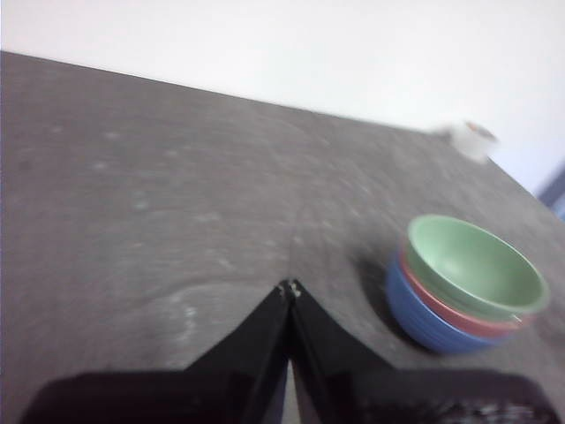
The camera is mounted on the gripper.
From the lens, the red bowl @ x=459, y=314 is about 389 mm away.
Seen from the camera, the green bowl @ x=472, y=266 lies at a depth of 505 mm.
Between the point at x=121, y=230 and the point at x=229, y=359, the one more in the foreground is the point at x=229, y=359.
